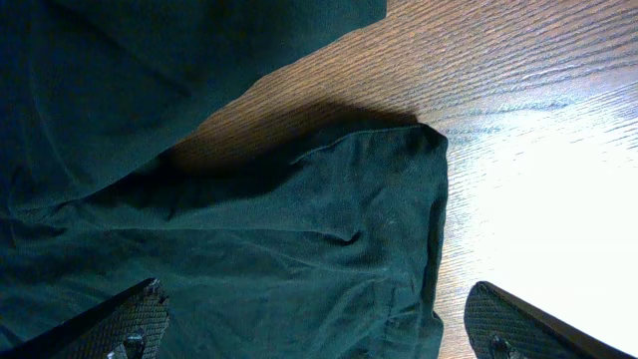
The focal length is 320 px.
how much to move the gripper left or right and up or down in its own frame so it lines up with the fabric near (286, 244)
Left by 0.020 m / down by 0.059 m
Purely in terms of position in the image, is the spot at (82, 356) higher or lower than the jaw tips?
Lower
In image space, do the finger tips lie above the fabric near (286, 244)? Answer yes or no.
No
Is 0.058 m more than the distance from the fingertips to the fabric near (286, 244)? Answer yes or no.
No
